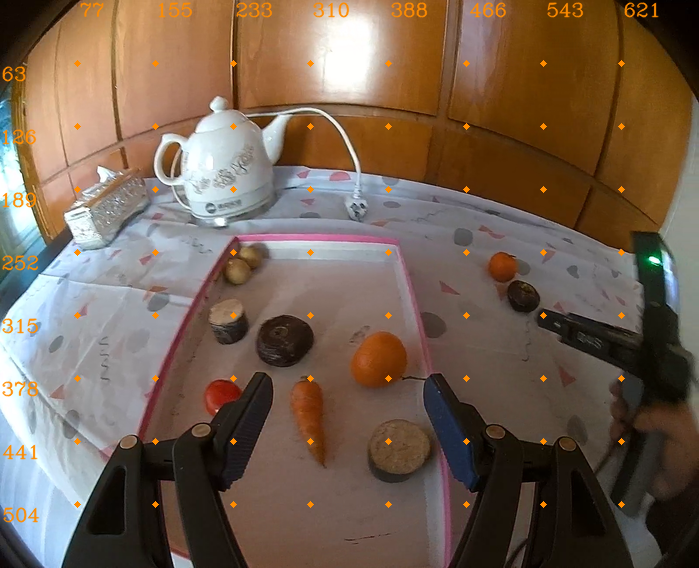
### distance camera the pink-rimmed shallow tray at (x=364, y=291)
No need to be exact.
261 millimetres.

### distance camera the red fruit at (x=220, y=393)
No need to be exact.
152 millimetres.

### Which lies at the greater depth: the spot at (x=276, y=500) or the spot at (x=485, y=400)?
The spot at (x=485, y=400).

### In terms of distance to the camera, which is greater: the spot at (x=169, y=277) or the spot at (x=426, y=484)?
The spot at (x=169, y=277).

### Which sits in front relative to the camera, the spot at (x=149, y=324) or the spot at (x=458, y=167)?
The spot at (x=149, y=324).

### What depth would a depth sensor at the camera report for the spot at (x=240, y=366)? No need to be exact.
194 millimetres.

